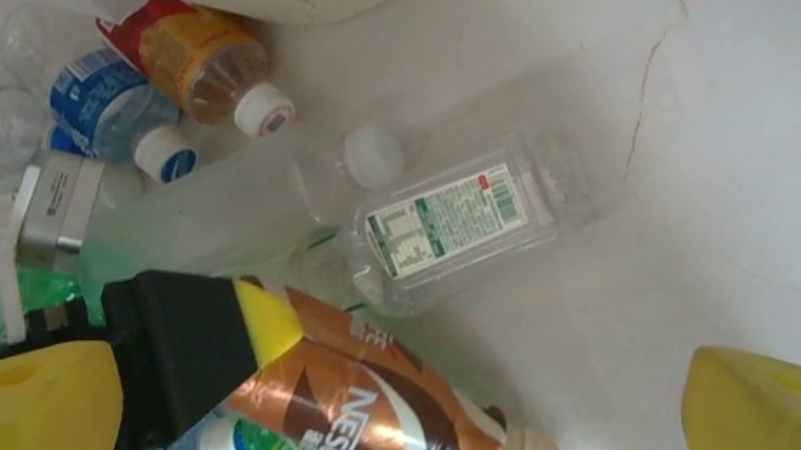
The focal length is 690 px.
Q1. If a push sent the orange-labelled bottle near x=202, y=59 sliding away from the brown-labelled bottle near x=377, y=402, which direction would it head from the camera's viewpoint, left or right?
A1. left

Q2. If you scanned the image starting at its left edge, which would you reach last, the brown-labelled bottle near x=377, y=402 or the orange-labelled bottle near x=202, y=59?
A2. the brown-labelled bottle

